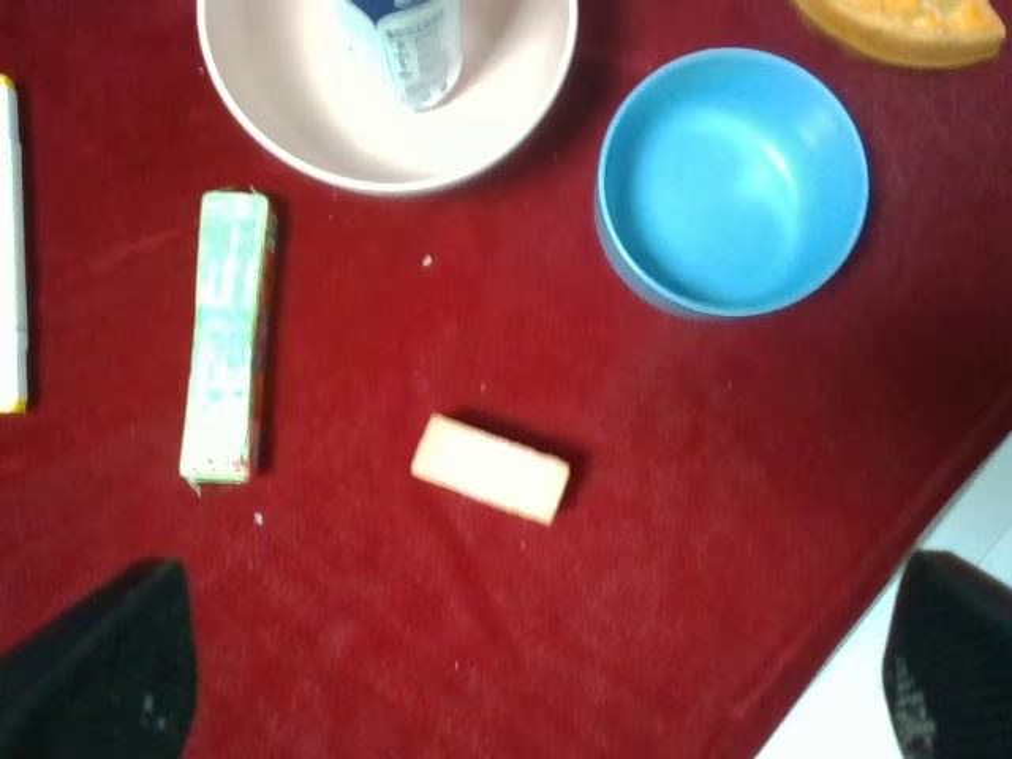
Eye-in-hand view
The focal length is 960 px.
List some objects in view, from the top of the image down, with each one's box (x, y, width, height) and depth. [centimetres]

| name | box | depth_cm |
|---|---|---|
| white bowl | [198, 0, 381, 194] | 43.9 |
| blue and white can | [334, 0, 128, 111] | 37.9 |
| orange food toy | [792, 0, 214, 70] | 44.6 |
| blue bowl | [596, 49, 272, 267] | 46.3 |
| white and yellow box | [180, 191, 97, 301] | 42.7 |
| beige rectangular block | [411, 414, 158, 111] | 41.7 |

